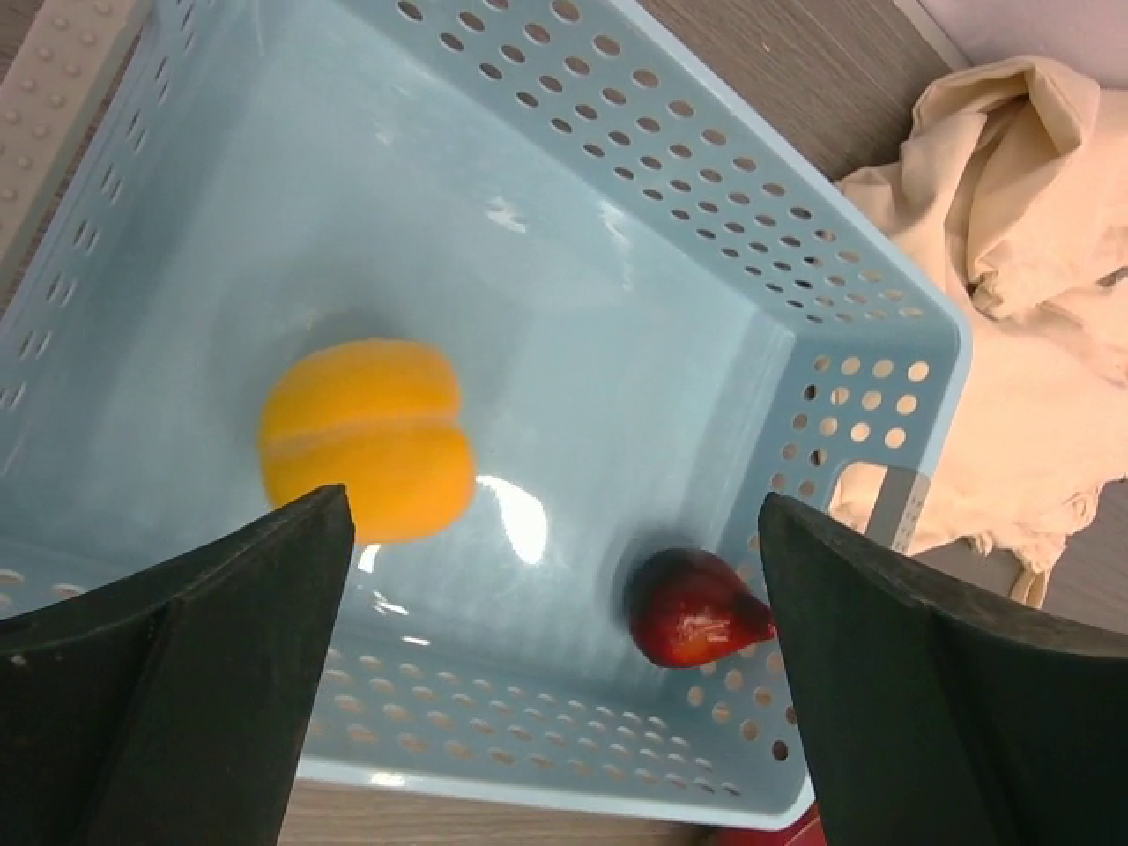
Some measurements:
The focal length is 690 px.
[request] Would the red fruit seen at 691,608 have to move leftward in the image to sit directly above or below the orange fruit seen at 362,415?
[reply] Yes.
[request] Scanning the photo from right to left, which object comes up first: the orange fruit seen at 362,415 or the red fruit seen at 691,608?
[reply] The red fruit.
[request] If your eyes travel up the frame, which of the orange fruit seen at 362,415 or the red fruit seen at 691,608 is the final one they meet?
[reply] The orange fruit.
